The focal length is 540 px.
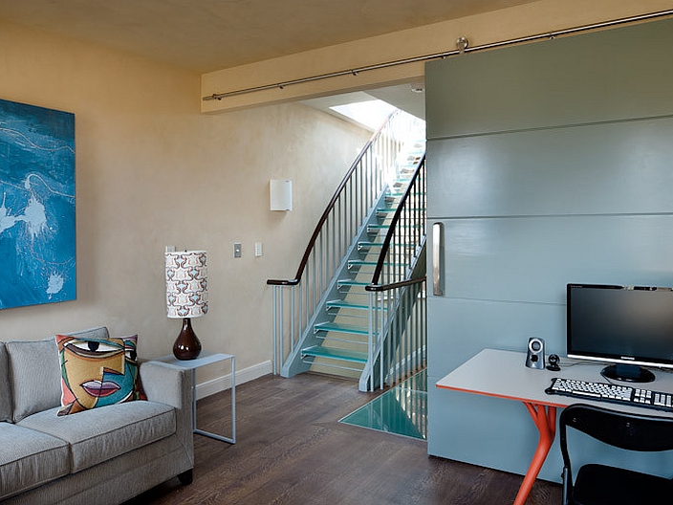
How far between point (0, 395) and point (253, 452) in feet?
4.67

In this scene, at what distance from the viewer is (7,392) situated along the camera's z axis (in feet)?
9.12

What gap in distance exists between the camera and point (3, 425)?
2643 millimetres

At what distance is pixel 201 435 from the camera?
12.0 feet

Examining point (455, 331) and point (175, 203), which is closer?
point (455, 331)

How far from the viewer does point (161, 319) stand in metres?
4.13

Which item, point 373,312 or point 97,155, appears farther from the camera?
point 373,312

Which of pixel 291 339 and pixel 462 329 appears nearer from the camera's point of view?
pixel 462 329

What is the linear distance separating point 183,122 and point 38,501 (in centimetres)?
281

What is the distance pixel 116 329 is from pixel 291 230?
6.86 ft

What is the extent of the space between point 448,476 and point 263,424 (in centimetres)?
143

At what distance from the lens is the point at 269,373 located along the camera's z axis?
5.18 m

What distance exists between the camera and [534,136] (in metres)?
2.90

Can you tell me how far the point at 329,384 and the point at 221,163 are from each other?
2.14 meters

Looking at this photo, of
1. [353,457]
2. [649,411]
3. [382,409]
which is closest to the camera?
[649,411]

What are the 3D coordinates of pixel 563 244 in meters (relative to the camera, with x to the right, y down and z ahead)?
(1.21, -0.04, 2.85)

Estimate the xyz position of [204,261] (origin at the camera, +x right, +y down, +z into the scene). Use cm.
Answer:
(-85, 6, 349)

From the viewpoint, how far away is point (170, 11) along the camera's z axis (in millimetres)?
3045

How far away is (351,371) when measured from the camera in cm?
512

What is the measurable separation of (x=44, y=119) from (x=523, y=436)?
130 inches

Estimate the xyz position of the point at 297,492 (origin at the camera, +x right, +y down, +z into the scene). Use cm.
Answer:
(-20, 127, 288)

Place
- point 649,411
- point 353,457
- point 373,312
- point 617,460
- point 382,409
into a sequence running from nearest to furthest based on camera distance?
1. point 649,411
2. point 617,460
3. point 353,457
4. point 382,409
5. point 373,312

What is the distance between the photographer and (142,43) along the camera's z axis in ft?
11.7
